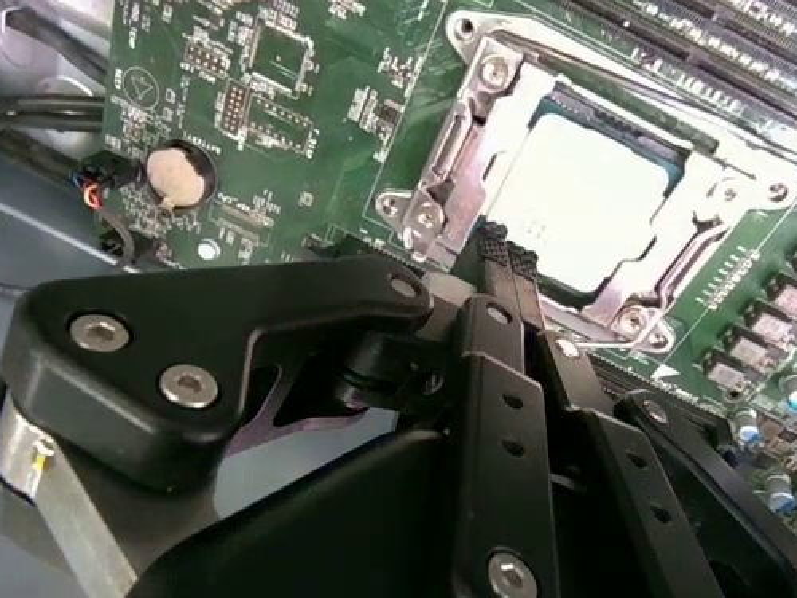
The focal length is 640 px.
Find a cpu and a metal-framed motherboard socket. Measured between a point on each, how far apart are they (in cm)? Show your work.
Cpu: at (581, 200), depth ~ 17.3 cm
Metal-framed motherboard socket: at (461, 128), depth ~ 17.2 cm
Offset in the image plane ~ 3.8 cm
Depth offset = 17.3 - 17.2 = 0.1 cm
Total distance = sqrt(offset in the image plane**2 + depth offset**2) = sqrt(3.8**2 + 0.1**2) = 3.8 cm
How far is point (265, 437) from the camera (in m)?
0.097
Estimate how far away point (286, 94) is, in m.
0.184
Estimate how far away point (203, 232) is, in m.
0.216
